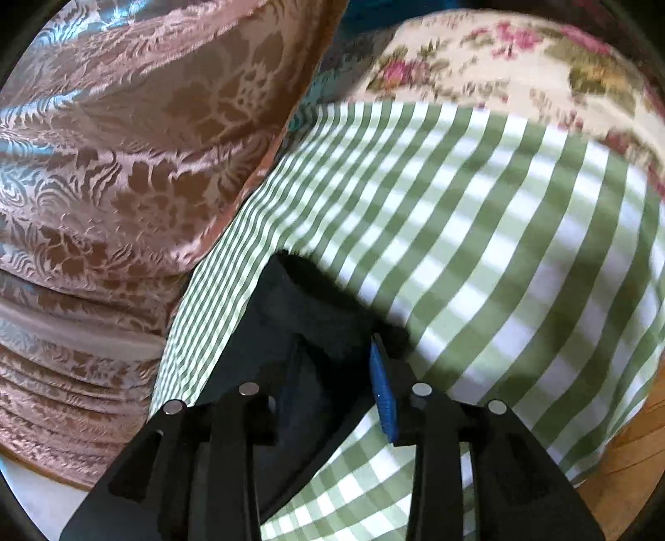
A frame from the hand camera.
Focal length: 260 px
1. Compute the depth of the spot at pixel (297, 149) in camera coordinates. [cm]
30.5
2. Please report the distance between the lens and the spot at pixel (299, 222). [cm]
24.7
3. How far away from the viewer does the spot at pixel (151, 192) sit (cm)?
29.0
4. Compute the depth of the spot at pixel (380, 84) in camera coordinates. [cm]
21.4
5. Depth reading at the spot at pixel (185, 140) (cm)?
26.6
